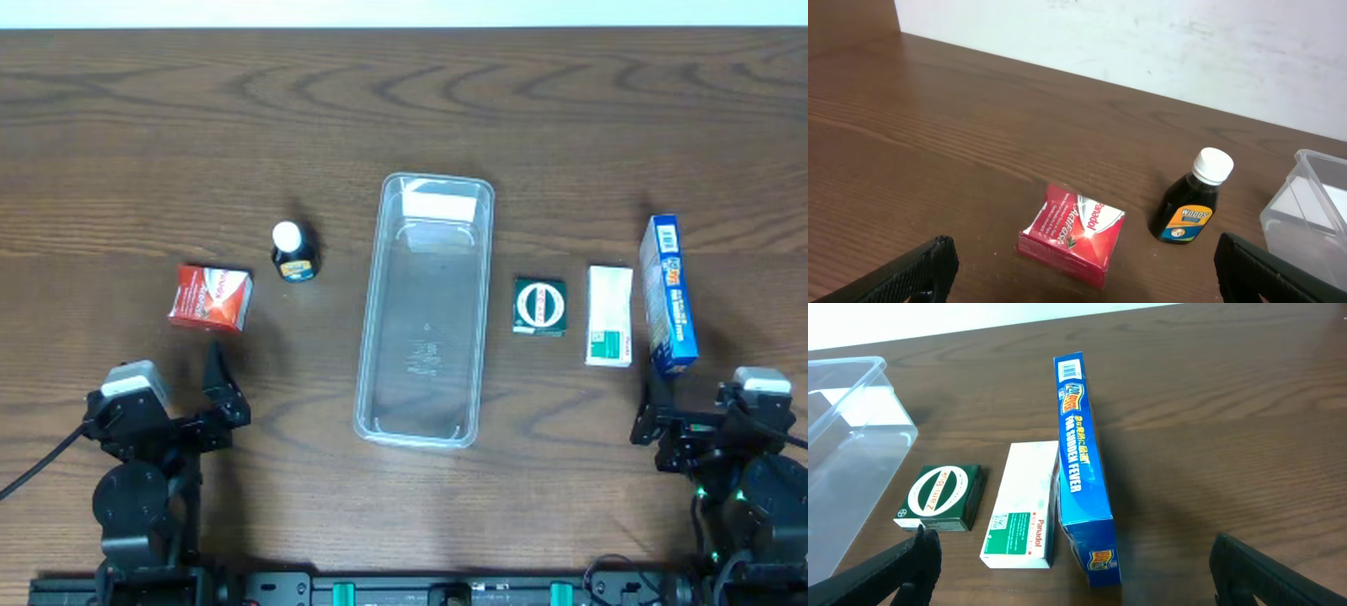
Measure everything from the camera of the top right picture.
Q1. To grasp the red box at [1071, 233], what opening width is needed?
A. 0.035 metres
B. 0.162 metres
C. 0.075 metres
A1. C

Q2. Range to the red box at [1071, 233]?
A. 0.246 metres
B. 0.347 metres
C. 0.175 metres
D. 0.124 metres
A2. A

